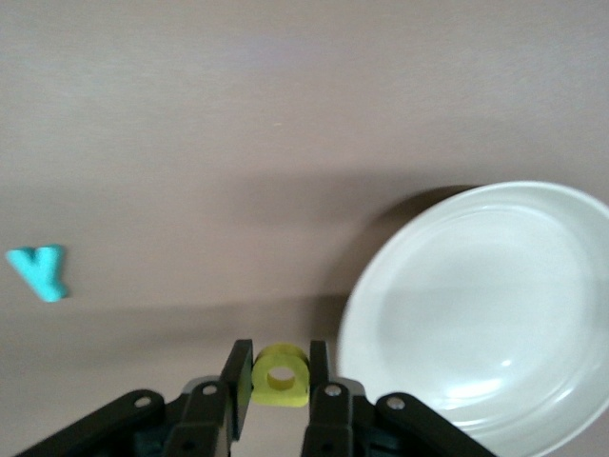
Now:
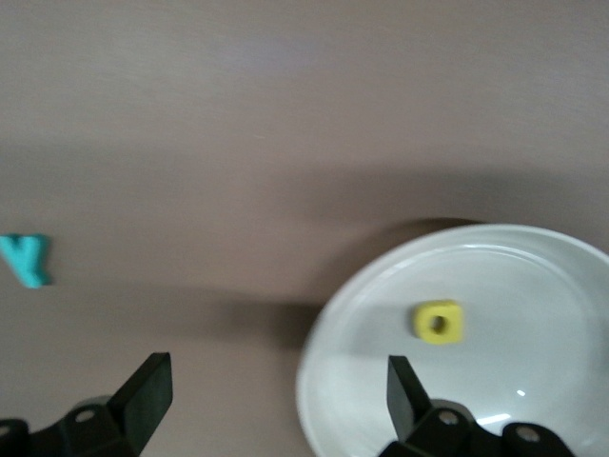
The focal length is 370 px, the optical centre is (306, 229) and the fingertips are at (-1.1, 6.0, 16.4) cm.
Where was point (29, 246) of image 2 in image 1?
[46, 257]
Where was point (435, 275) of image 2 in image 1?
[445, 246]
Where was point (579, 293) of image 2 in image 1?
[578, 250]
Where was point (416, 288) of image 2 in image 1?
[429, 261]
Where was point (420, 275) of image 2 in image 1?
[432, 248]
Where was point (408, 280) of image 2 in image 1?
[422, 254]
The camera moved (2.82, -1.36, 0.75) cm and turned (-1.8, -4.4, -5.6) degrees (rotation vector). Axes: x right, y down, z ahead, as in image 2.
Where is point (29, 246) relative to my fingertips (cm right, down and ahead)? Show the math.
Same point in image 1: (46, 257)
Lens distortion: small
Without the rotation = (46, 257) rotated by (1.8, 4.4, 5.6) degrees = (86, 221)
Shift in x = 86 - 29 = 57 px
Pixels from centre = 86 - 306 = -220 px
Depth = (focal length * move right - pixels from centre * move ahead) / shift = (370 * 2.82 - (-220) * 0.75) / 57 = (1043.4 - (-165)) / 57 = 1208.4 / 57 = 21.2 cm
Right of the camera ~ -16.2 cm
Down from the camera ~ 0.9 cm
Offset = (right, down, depth) - fingertips = (-16.2, 0.9, 21.2) - (-1.1, 6.0, 16.4) = (-15.1, -5.1, 4.8) cm
Would closing now pinch that exact spot? no
